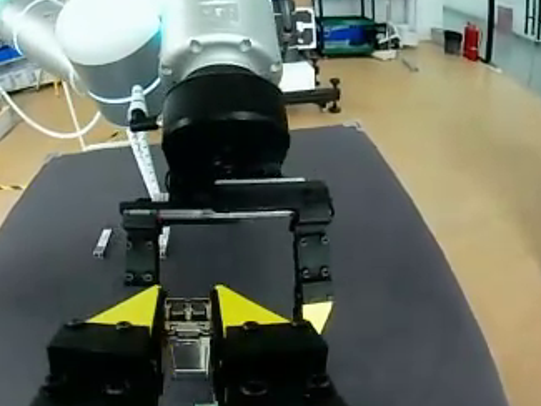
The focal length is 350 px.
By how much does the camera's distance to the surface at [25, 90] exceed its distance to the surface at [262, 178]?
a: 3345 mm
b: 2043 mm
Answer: a
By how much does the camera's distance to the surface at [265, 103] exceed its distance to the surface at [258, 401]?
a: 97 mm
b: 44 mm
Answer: a
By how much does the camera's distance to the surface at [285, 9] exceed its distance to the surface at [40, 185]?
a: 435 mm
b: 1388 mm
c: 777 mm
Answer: b
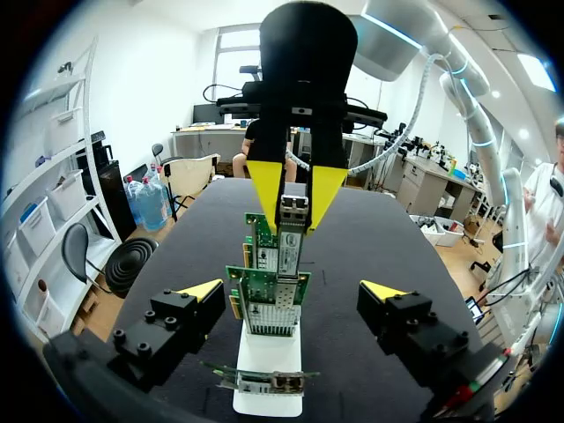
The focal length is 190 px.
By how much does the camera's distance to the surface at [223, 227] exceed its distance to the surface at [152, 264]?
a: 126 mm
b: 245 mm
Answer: a
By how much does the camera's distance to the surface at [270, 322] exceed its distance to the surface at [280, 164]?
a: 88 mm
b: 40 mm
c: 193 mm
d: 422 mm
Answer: b
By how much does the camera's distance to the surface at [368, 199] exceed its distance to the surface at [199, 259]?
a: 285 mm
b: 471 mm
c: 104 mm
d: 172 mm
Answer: a
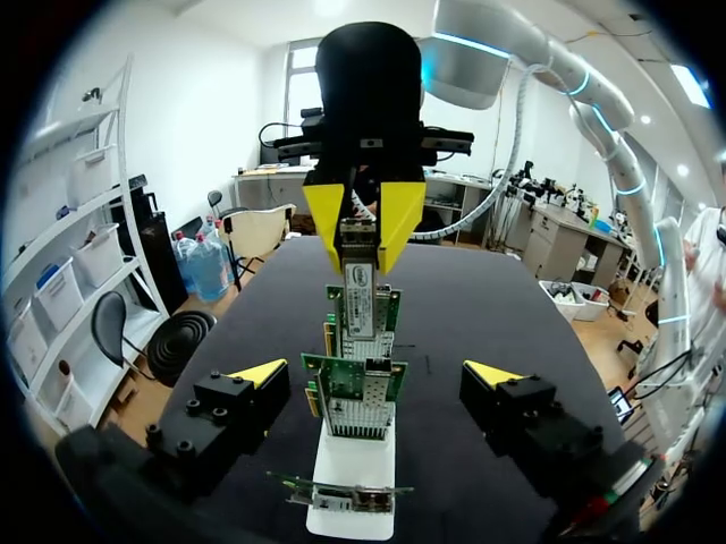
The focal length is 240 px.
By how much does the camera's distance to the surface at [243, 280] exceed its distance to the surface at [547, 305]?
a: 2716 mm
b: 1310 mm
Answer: b
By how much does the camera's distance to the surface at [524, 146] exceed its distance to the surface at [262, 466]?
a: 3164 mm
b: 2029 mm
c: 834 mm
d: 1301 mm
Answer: b
